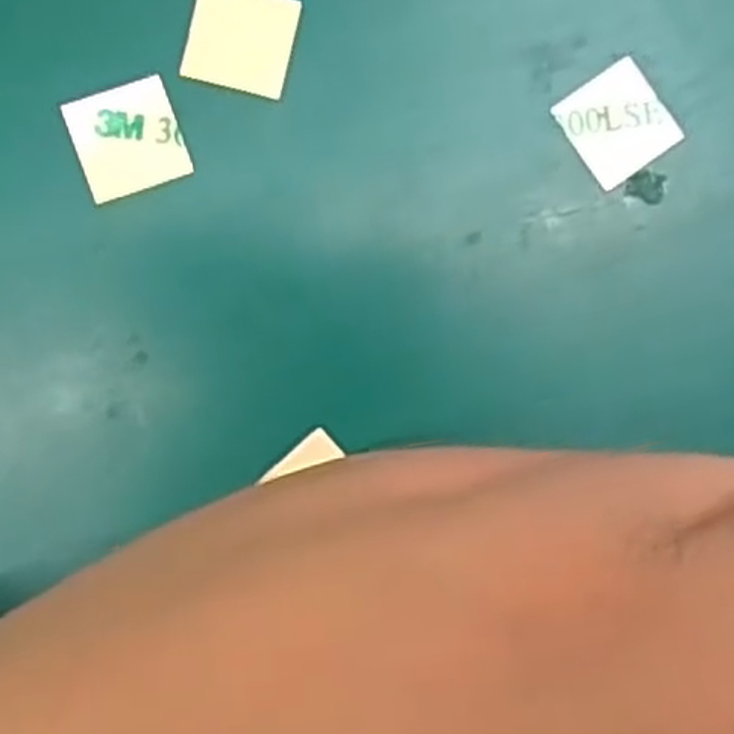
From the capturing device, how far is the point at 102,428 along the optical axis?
0.497 feet

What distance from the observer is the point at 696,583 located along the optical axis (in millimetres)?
86

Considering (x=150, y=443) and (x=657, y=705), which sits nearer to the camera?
(x=657, y=705)

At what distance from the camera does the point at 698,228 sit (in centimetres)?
16.4

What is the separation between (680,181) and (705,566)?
0.09m

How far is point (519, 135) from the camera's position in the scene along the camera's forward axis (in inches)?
6.38

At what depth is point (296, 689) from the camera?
0.08m

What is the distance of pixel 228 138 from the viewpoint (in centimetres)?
15.6

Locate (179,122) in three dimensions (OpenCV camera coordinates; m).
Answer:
(-0.028, -0.036, 0.155)

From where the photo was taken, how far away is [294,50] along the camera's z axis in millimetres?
157

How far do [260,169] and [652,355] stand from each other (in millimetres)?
66

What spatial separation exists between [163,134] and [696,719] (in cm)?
11.2

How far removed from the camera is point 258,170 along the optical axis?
0.16 meters

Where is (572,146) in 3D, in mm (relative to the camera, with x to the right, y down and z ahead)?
(31, -34, 162)

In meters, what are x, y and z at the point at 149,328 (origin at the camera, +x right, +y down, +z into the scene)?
(-0.032, -0.006, 0.154)

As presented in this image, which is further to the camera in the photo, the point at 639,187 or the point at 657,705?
the point at 639,187

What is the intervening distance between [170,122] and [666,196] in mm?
76

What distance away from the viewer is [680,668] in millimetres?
80

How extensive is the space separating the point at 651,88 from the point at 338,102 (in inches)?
1.89

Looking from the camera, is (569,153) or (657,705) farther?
(569,153)
